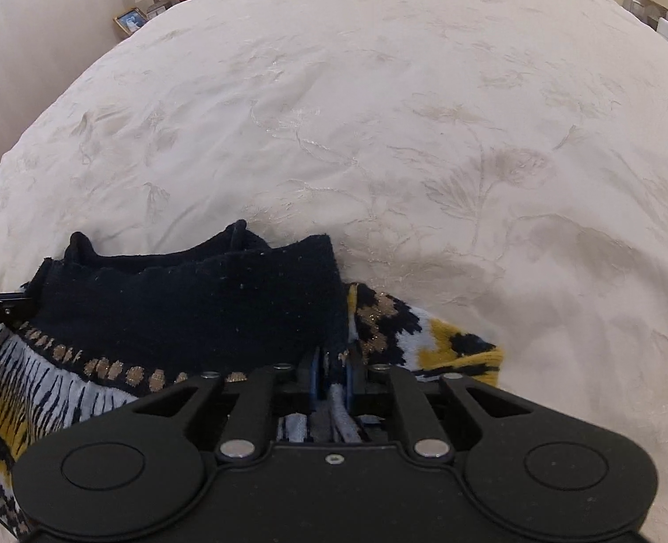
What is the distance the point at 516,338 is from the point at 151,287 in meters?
0.20

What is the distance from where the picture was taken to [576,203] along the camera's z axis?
0.17m

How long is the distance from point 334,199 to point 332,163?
0.112 feet

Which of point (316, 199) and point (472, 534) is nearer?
point (472, 534)

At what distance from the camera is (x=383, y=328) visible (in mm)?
144

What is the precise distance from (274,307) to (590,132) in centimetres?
28.5

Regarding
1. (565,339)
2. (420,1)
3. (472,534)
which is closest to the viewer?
(472,534)

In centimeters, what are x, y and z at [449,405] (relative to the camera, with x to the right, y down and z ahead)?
(3.1, 3.6, 7.9)

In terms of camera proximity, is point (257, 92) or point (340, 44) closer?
point (257, 92)

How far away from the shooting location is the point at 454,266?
0.529 feet

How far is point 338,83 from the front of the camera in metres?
0.28

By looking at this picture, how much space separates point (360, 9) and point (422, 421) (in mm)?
594

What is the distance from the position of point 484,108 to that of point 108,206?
343 mm

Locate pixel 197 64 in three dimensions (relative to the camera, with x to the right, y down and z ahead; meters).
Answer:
(-0.201, -0.305, 0.386)

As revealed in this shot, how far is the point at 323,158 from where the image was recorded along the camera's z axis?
0.22 m

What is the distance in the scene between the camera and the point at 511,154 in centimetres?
19.6

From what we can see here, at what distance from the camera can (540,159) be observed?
0.626ft

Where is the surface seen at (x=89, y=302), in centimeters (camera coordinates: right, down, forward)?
(-17.1, 2.0, 18.4)

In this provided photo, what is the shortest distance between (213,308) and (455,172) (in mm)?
165

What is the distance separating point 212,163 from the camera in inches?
9.58

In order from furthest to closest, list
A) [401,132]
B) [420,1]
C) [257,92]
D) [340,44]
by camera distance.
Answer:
[420,1] > [340,44] > [257,92] > [401,132]

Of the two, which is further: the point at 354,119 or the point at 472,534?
the point at 354,119

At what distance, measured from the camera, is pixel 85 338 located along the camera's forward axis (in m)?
0.16
